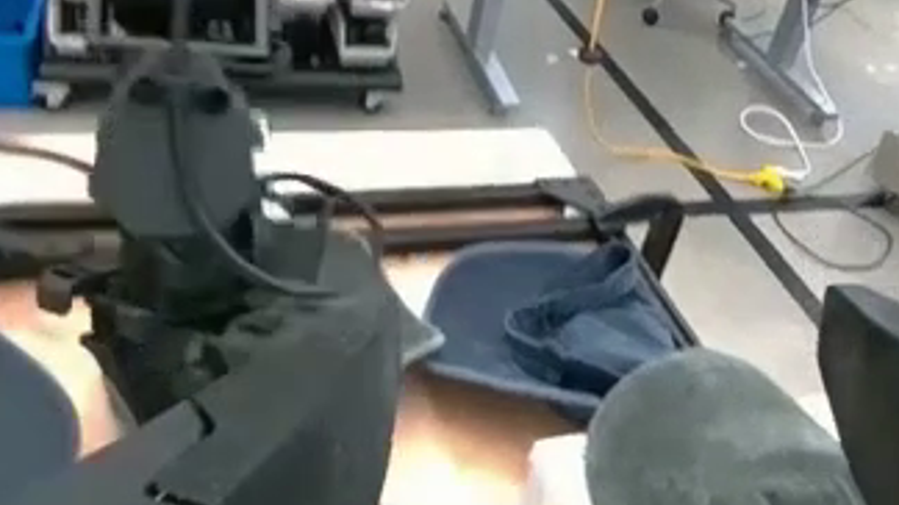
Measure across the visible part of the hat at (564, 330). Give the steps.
Real size ≈ 18.0 cm
Endpoints: (442, 330), (672, 330)
Size in pixels = 672 - 442 = 230 px
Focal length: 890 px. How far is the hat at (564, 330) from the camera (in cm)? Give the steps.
Depth = focal length × real size / size in pixels = 890 × 18.0 / 230 = 69.7 cm
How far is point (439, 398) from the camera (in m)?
0.64
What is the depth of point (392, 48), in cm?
255.7
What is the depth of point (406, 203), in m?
0.80
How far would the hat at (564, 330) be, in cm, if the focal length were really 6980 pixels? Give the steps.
Depth = focal length × real size / size in pixels = 6980 × 18.0 / 230 = 546.3 cm
